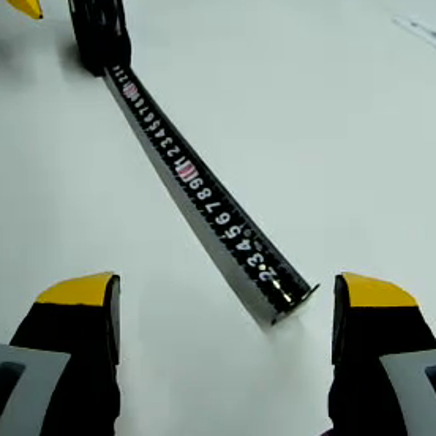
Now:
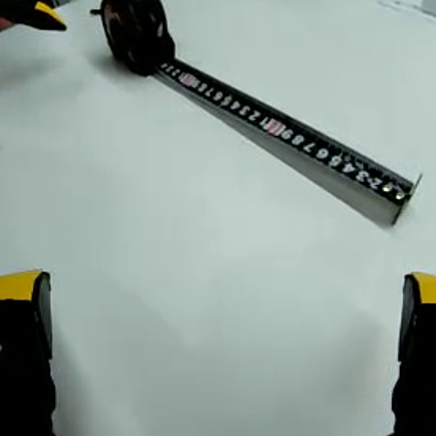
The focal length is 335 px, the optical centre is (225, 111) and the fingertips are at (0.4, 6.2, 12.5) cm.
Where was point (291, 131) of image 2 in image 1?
[202, 181]
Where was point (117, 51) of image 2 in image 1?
[79, 43]
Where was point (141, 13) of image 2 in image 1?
[94, 11]
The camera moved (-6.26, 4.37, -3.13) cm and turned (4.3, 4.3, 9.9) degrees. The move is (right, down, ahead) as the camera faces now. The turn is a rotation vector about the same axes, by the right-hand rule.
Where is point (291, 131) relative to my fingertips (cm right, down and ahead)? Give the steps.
Same point in image 1: (202, 181)
Lens distortion: small
With the camera's turn undone = (202, 181) rotated by (-4.3, -4.3, -9.9) degrees = (191, 213)
Parallax in x = 191 - 291 = -100 px
Pixels from centre = 191 - 225 = -34 px
Depth = (focal length × move right - pixels from centre × move ahead) / parallax = (335 × (-6.26) - (-34) × (-3.13)) / (-100) = (-2097.1 - 106.42) / (-100) = -2203.52 / (-100) = 22.0 cm
Right of the camera = (x - centre x) × depth / focal length = (291 - 225) × 22.0 / 335 = 4.3 cm
Down from the camera = (y - centre y) × depth / focal length = (131 - 111) × 22.0 / 335 = 1.3 cm
Offset = (right, down, depth) - fingertips = (4.3, 1.3, 22.0) - (0.4, 6.2, 12.5) = (3.9, -4.9, 9.5) cm
Is that point where the fingertips would close? no
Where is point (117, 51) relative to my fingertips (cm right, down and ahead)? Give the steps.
Same point in image 1: (79, 43)
Lens distortion: too large to triangulate
Depth ≈ 33.2 cm
Right of the camera ≈ -11.2 cm
Down from the camera ≈ -6.3 cm
Offset = (right, down, depth) - fingertips = (-11.2, -6.3, 33.2) - (0.4, 6.2, 12.5) = (-11.6, -12.5, 20.7) cm
Is that point where the fingertips would close? no
